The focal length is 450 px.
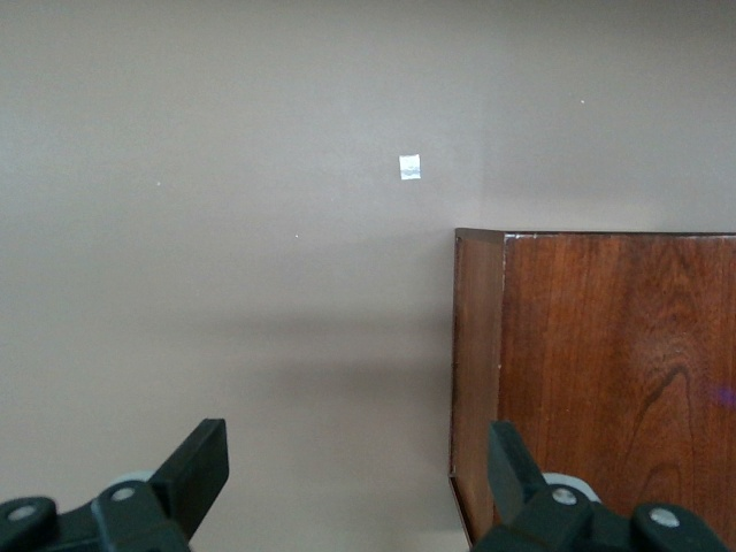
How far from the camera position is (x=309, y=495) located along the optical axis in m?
0.61

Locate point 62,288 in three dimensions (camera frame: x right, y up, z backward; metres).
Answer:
(-0.400, -0.009, -0.572)

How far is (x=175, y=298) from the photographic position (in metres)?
0.57

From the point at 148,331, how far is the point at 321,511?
33.8 cm

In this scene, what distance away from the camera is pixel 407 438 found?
0.60 meters

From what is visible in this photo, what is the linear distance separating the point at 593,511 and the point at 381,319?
18.98 inches

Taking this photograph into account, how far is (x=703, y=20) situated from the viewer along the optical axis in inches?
21.22

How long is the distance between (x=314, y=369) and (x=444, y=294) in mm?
197

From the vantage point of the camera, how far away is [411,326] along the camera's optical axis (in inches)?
22.97

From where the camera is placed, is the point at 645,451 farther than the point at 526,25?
No

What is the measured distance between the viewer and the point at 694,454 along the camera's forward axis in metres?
0.39

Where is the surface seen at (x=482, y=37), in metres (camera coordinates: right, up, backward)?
(0.135, 0.296, -0.538)

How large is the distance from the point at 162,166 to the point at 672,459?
628mm

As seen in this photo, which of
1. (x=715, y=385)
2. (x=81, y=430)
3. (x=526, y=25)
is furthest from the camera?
(x=81, y=430)

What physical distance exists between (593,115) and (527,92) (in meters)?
0.09

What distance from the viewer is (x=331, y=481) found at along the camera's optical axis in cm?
61.0

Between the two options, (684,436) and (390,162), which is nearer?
(684,436)

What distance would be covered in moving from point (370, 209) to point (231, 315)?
226 millimetres

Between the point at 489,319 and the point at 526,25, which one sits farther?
the point at 526,25

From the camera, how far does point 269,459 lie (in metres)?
0.60

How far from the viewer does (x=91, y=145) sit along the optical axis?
1.803ft

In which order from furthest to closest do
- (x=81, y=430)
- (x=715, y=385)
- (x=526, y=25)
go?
(x=81, y=430), (x=526, y=25), (x=715, y=385)

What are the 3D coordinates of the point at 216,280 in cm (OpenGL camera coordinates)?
(-19.9, 0.1, -57.3)
